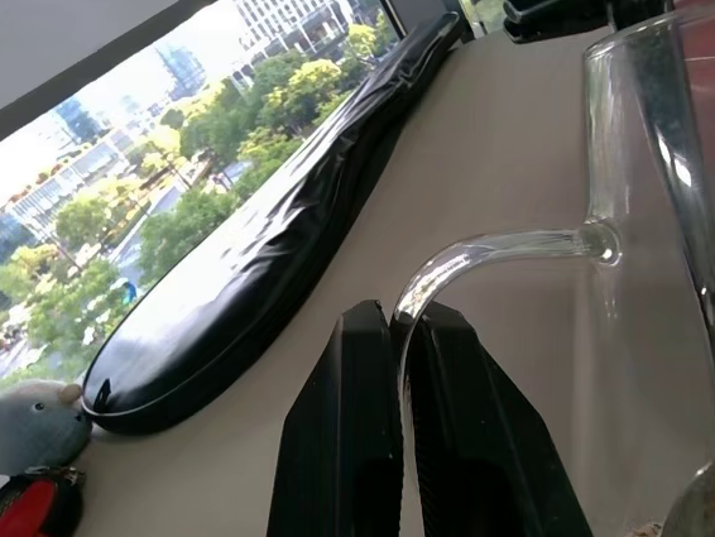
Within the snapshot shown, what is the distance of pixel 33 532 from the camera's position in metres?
0.264

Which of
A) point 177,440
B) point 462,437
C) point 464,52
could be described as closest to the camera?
point 462,437

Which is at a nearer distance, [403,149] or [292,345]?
[292,345]

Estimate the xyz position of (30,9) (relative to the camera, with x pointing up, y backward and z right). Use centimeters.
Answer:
(24.3, -45.2, -30.5)

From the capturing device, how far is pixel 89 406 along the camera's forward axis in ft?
1.105

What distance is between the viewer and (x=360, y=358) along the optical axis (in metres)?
0.072

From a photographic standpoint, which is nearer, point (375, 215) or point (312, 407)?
point (312, 407)

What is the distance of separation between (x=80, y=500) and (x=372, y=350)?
0.999ft

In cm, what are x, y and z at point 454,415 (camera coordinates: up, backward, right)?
(-1.9, -6.5, 1.3)

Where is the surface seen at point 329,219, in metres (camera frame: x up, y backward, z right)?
(0.036, -0.366, -0.020)

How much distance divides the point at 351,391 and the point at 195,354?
269 millimetres

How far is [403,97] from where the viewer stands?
480 millimetres

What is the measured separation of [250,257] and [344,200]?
8.4cm

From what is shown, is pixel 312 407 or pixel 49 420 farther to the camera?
pixel 49 420

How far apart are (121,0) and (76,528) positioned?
495 mm

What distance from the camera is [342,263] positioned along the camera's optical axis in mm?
345

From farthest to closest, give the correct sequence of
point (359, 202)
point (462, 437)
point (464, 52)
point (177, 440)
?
point (464, 52), point (359, 202), point (177, 440), point (462, 437)

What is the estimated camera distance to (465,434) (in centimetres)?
6.3

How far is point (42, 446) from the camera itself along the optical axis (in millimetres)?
330

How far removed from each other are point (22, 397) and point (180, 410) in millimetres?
119

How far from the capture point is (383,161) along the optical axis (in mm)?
437

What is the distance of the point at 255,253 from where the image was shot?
1.191 feet
